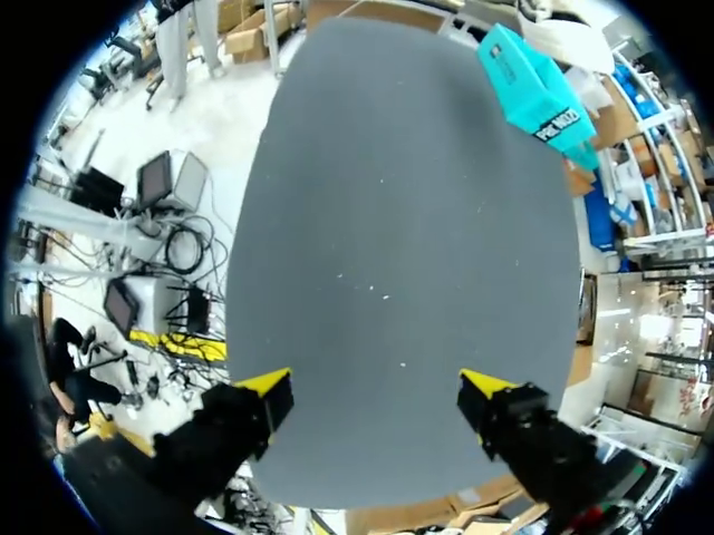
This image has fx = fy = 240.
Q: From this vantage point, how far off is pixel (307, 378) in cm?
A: 28.7 cm
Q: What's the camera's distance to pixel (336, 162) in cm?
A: 30.0 cm
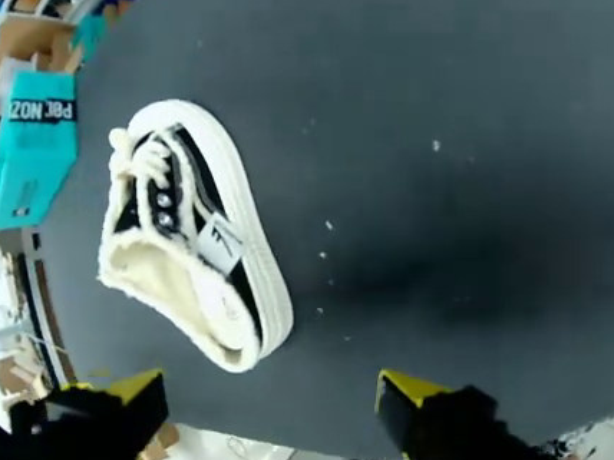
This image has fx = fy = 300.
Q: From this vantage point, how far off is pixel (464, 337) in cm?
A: 18.2 cm
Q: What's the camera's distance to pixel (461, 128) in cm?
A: 17.6 cm
